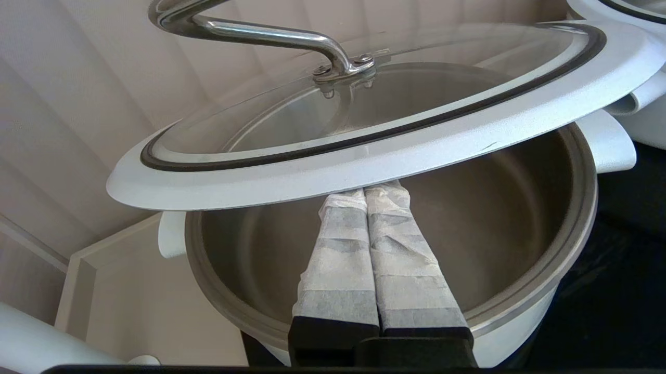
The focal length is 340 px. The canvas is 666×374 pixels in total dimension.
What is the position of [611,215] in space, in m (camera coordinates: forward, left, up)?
(0.347, -0.287, -0.024)

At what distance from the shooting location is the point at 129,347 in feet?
1.17

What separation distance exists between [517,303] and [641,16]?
1.038 feet

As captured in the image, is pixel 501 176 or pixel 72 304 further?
pixel 72 304

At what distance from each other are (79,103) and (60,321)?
24.7cm

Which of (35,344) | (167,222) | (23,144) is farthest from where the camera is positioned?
(23,144)

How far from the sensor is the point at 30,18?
334mm

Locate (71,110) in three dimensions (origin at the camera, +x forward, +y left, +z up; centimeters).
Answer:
(38.7, 30.0, 9.4)

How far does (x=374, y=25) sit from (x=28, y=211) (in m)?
0.51

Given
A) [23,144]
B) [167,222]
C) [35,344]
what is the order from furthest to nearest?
[23,144]
[167,222]
[35,344]

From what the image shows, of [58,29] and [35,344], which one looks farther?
[58,29]

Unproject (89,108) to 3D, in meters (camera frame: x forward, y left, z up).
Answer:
(0.393, 0.283, 0.098)

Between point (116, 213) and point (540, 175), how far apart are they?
508 millimetres

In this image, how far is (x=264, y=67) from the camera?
1.468 ft

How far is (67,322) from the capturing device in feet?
1.23

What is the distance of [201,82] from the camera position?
42.8 cm

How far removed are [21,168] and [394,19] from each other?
0.50m

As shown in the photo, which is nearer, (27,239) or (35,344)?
(35,344)

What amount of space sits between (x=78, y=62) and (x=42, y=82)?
44mm

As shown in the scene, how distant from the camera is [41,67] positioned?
14.14 inches

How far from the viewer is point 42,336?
0.24 m

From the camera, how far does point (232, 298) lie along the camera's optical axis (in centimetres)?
22.4

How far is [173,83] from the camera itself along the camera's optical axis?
416 mm
